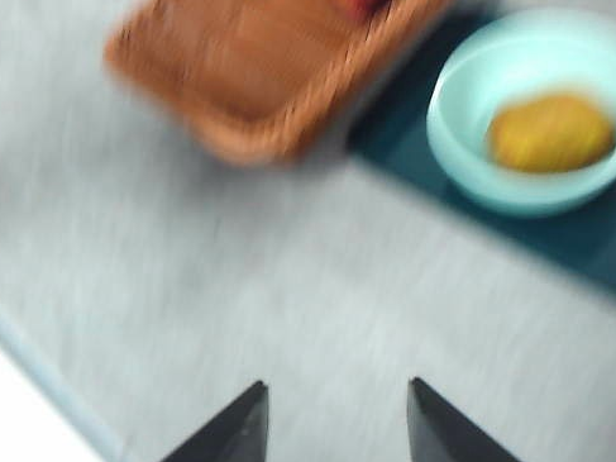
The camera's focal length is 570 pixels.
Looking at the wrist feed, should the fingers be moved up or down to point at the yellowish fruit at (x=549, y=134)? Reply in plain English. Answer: Up, toward the yellowish fruit at (x=549, y=134).
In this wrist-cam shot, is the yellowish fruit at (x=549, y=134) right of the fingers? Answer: yes
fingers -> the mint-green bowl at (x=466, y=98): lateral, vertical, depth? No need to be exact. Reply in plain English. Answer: 8 centimetres right, 4 centimetres up and 27 centimetres forward to reach the mint-green bowl at (x=466, y=98).
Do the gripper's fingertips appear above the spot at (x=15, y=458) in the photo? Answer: Yes.
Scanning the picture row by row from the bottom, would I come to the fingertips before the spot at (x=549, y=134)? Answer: Yes.
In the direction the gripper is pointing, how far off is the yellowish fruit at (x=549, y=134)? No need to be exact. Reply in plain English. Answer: 22 centimetres in the pointing direction.
